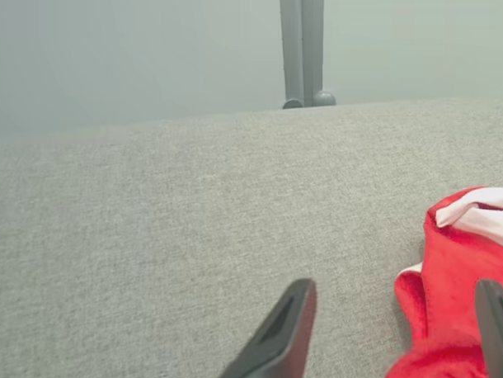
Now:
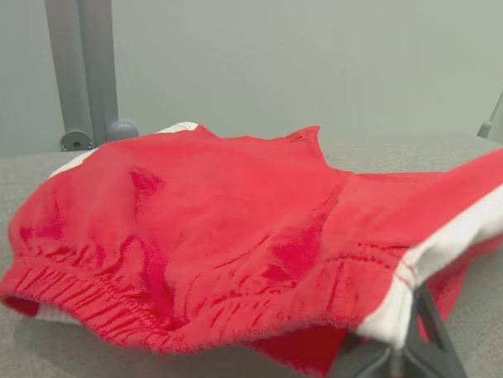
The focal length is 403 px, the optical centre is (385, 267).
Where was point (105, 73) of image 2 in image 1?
[313, 51]
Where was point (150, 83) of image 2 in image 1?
[345, 58]
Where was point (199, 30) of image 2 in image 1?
[386, 9]
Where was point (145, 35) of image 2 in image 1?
[345, 17]
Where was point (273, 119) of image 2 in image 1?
[440, 86]
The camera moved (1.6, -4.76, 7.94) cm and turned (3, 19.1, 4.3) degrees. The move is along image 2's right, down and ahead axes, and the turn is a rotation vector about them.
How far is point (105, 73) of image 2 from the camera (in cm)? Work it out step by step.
In image 1: (313, 51)
Lens distortion: too large to triangulate
Depth by eye ~ 51.9 cm
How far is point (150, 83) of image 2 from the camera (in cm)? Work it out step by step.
In image 1: (345, 58)
Lens distortion: too large to triangulate
Depth by eye ~ 56.4 cm
